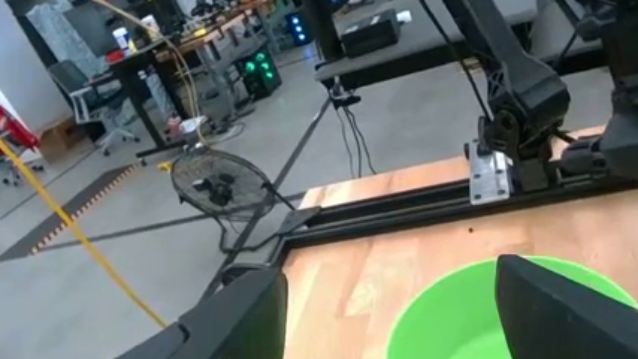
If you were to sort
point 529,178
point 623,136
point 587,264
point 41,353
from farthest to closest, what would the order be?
1. point 41,353
2. point 529,178
3. point 587,264
4. point 623,136

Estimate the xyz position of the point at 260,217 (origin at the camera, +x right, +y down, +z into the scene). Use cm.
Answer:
(-29.8, 19.9, 252.3)

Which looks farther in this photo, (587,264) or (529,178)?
(529,178)

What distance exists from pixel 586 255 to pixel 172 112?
4.31 metres

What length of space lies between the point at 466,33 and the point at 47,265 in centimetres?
344.1

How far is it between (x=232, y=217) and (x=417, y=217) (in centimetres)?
205.6

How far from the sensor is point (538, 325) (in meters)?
0.08

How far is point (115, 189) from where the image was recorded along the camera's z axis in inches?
163.88

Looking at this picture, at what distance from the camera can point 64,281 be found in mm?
2950

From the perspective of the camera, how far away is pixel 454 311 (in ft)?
0.87

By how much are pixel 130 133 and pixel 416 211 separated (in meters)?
4.73

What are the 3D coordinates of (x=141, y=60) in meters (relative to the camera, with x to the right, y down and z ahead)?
(-1.374, -0.920, 3.828)

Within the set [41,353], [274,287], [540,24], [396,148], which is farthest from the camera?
[396,148]

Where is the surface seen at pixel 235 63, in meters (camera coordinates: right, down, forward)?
(-0.794, -1.107, 4.697)

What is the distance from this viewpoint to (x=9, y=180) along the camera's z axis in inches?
219.28

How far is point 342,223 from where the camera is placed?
27.96 inches

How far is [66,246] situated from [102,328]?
4.432 feet

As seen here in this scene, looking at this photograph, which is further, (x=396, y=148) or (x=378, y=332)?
(x=396, y=148)

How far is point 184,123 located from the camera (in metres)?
4.35

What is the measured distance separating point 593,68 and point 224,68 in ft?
13.47

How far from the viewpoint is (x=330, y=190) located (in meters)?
0.82

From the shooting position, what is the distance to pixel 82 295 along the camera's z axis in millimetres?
2706

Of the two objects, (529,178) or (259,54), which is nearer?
(529,178)
